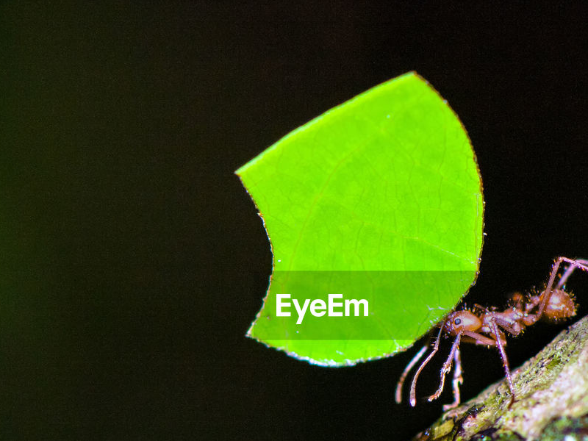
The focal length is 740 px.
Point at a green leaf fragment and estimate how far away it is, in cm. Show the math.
Location: (367, 222)
Edge pixels: (318, 364), (420, 79)
Size in the image = sqrt((420 - 318)^2 + (364 - 79)^2) = 303 px
Physical size: about 1.8 cm
Depth = focal length * physical size / size in the image = 740 * 1.8 / 303 = 4.4 cm
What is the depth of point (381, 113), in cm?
4.1
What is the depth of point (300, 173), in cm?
4.2
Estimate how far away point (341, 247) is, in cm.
4.5
